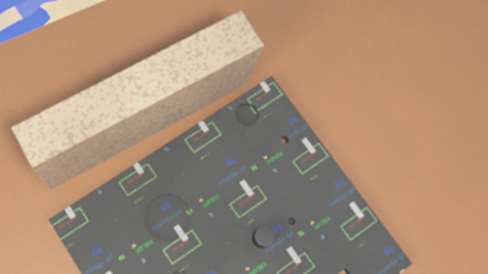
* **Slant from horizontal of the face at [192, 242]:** 0 deg
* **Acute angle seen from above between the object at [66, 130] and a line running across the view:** 31 deg
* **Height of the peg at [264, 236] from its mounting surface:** 14 millimetres
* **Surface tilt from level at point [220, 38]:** 0 deg
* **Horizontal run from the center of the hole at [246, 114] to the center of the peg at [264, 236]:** 88 millimetres
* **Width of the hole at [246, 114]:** 17 millimetres
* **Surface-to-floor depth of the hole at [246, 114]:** 5 millimetres
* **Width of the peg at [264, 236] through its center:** 13 millimetres
